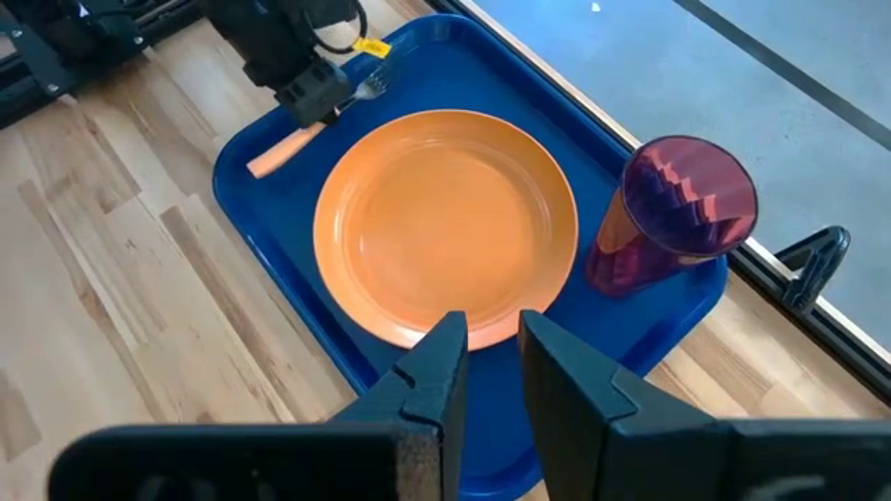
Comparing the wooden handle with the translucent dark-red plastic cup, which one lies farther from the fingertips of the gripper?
wooden handle

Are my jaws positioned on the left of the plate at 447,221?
no

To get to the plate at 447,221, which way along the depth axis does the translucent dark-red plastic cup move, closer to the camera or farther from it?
farther

